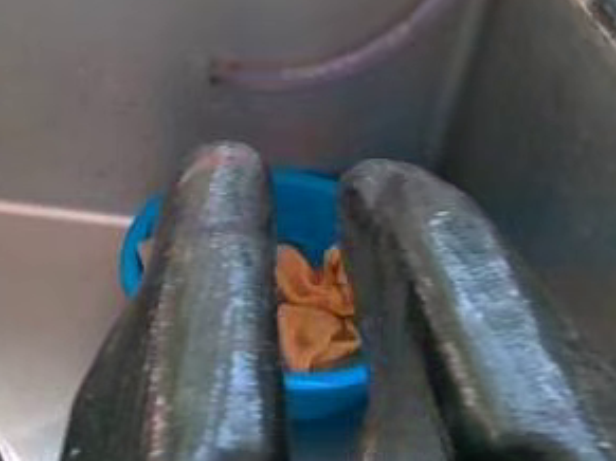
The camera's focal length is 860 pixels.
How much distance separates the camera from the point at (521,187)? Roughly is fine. 37 cm.
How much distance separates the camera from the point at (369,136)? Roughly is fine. 48 cm.
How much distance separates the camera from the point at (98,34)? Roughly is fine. 44 cm.
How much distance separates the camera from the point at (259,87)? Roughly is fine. 46 cm.
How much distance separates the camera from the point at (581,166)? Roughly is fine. 31 cm.
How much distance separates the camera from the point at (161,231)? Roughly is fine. 8 cm.
